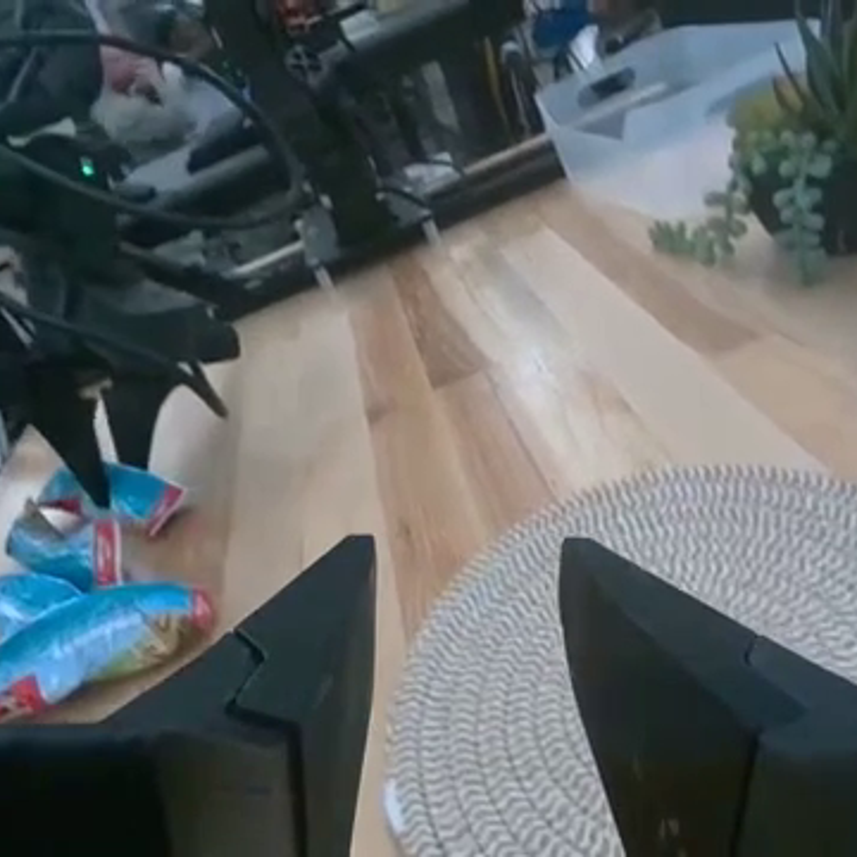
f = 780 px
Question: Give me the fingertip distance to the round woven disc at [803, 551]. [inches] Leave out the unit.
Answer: 8

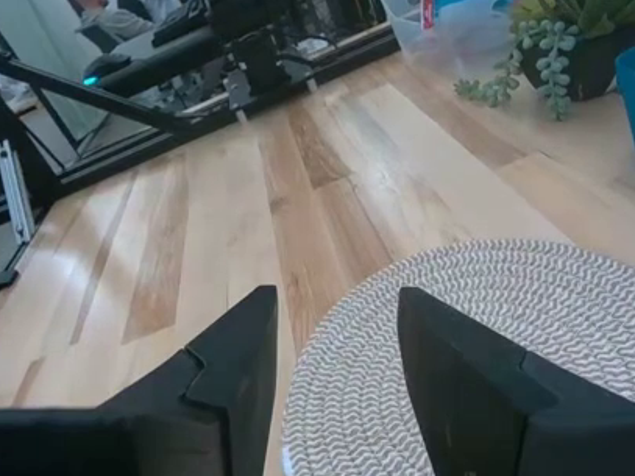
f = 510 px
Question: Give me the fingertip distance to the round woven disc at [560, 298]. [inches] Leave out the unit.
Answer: 7

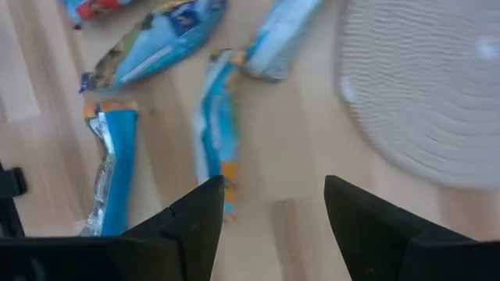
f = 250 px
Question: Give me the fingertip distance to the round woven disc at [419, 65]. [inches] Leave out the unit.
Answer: 6

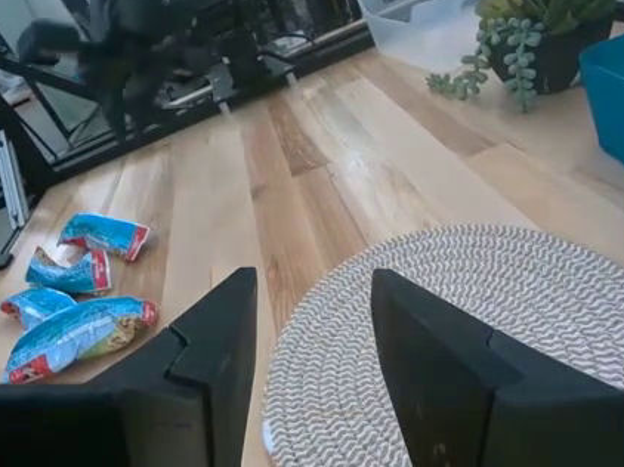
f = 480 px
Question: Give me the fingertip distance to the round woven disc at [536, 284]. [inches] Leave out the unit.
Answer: 7

